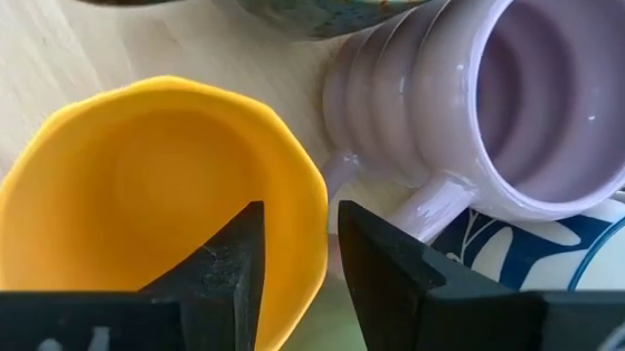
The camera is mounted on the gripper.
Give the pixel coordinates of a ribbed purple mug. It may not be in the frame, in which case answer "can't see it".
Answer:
<521, 82>
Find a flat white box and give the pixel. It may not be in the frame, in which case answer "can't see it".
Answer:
can't see it
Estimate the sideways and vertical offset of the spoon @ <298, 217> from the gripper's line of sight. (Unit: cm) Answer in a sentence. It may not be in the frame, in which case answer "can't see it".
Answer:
can't see it
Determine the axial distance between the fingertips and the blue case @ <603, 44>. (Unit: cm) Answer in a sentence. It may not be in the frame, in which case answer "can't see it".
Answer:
can't see it
